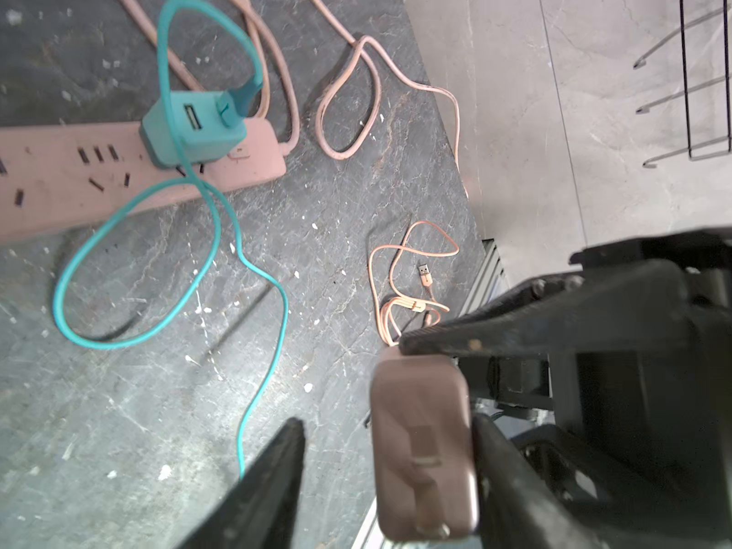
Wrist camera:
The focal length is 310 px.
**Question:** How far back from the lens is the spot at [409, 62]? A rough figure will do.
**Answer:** 19 inches.

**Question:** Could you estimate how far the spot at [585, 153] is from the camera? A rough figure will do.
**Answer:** 20 inches.

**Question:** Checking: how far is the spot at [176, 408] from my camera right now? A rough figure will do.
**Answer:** 8 inches.

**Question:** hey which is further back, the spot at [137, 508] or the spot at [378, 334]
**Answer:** The spot at [378, 334].

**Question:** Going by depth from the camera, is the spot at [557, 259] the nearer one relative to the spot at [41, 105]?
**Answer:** No.

